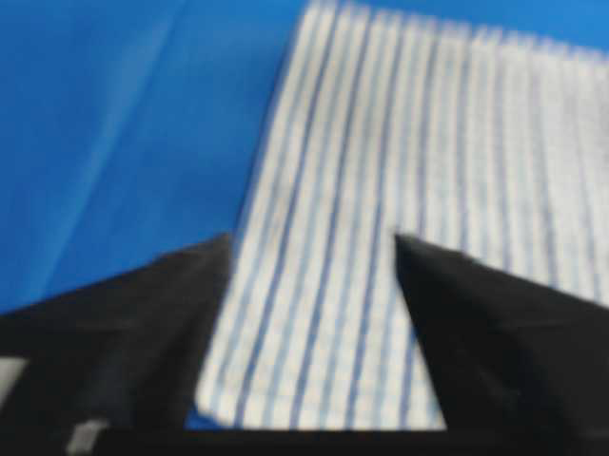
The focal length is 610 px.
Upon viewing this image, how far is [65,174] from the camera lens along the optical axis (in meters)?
0.369

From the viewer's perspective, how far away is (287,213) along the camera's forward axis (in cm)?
36.8

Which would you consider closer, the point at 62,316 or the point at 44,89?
the point at 62,316

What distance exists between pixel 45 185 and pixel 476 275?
0.308 meters

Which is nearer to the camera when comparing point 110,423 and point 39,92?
point 110,423

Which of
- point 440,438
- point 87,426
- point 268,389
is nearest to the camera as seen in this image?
point 87,426

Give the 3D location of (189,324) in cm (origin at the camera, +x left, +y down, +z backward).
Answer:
(2.3, 2.3, -13.6)

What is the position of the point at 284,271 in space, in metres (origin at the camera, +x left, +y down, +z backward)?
(0.005, 0.027, -0.345)

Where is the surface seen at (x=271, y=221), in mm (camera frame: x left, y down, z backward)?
(13, -1, -364)

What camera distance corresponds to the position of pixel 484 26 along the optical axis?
49.3 cm

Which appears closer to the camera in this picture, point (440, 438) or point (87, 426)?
point (87, 426)

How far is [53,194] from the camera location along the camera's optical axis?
360 mm

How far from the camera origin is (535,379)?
8.8 centimetres

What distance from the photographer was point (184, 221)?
1.173ft

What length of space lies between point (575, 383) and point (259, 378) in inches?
9.21

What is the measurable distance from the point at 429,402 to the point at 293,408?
0.070 metres

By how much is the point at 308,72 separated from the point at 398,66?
0.227 ft

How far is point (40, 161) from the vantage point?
0.374 metres

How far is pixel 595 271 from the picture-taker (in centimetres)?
36.6

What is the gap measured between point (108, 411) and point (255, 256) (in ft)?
0.857

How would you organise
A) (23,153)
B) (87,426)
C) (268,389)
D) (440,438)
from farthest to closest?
(23,153)
(268,389)
(440,438)
(87,426)

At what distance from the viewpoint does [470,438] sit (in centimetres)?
11.8

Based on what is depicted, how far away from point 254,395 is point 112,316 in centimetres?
21.8
